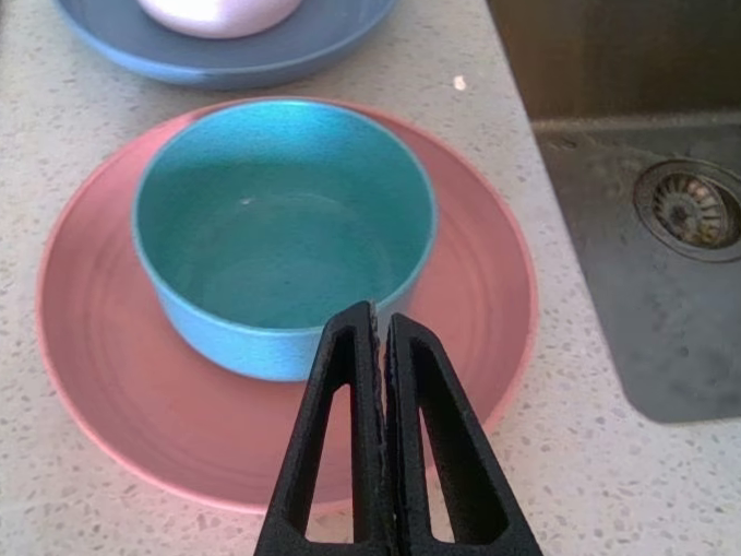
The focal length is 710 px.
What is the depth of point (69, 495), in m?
0.276
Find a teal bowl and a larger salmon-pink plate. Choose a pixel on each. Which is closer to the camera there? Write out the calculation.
Teal bowl: at (285, 209), depth ~ 31.8 cm
Larger salmon-pink plate: at (193, 422), depth ~ 28.1 cm
Compare the depths: 28.1 < 31.8
Closer to the camera: larger salmon-pink plate
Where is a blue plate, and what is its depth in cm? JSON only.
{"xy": [275, 56], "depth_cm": 38.2}
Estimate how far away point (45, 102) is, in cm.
37.5
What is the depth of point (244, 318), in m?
0.298
